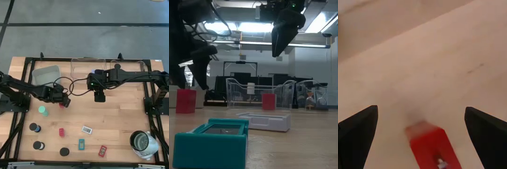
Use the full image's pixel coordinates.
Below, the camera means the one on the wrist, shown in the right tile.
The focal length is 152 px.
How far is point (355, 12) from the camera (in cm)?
16.8
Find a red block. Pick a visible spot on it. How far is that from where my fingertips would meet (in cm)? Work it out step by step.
Where the fingertips would meet: at (420, 112), depth ≈ 11.0 cm
Red block: at (434, 146), depth ≈ 10.9 cm
Ahead = object depth - fingertip depth = 10.9 - 11.0 = -0.1 cm
Right of the fingertips ≈ 1.0 cm
Down from the fingertips ≈ 2.5 cm
Straight-line distance = sqrt(ahead^2 + right^2 + down^2) = sqrt((-0.1)^2 + 1.0^2 + 2.5^2) = 2.7 cm
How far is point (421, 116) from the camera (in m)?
0.16
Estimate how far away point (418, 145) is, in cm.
10.7
